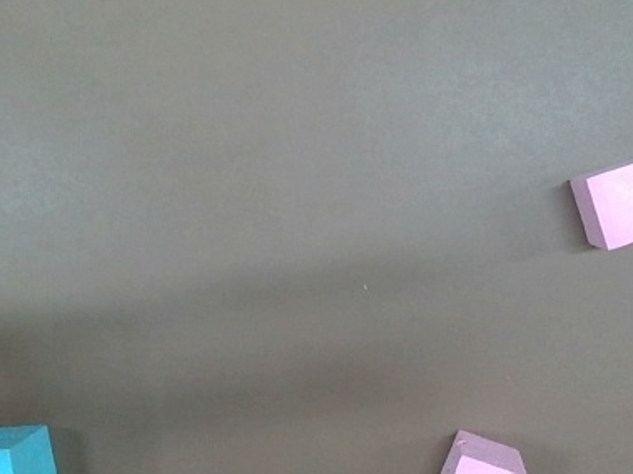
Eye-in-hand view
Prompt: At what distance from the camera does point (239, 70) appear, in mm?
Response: 578 millimetres

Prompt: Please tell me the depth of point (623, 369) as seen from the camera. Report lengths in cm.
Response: 54.1 centimetres

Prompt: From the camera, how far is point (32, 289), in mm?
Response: 629 millimetres

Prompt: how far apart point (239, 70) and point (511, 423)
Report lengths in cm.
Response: 39.4 centimetres

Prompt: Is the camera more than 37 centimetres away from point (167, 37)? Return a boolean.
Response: true

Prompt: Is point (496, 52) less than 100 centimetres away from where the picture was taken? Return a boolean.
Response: true

